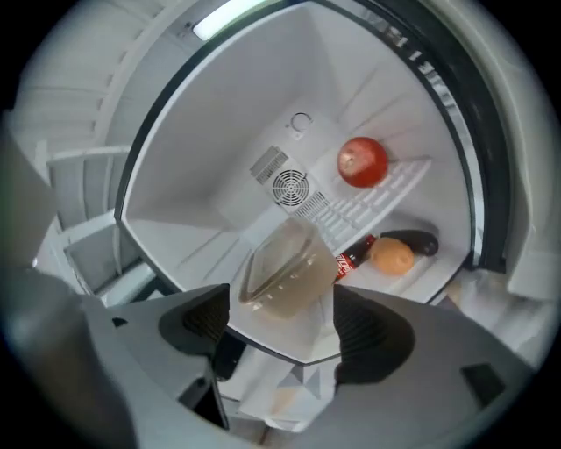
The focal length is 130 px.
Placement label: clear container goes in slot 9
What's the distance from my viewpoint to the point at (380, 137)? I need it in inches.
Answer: 6.4 inches.
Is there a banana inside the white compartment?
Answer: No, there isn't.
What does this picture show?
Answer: It shows a gripper's view into an open white mini fridge holding a few food items, a dark bottle with a red label and a clear plastic container.
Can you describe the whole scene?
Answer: A wide round view looks past two gripper fingers into an open white compartment with a round fan grille at the back. Inside are a clear plastic container, a round red item on a white rack, a dark bottle with a red label, a brownish-orange oval item and a dark elongated one. White shelving or framework and a bright light can be seen outside it.
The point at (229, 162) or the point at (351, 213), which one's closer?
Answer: The point at (351, 213).
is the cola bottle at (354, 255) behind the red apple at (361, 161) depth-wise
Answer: Yes.
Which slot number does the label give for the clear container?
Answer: The label gives slot 9 for the clear container.
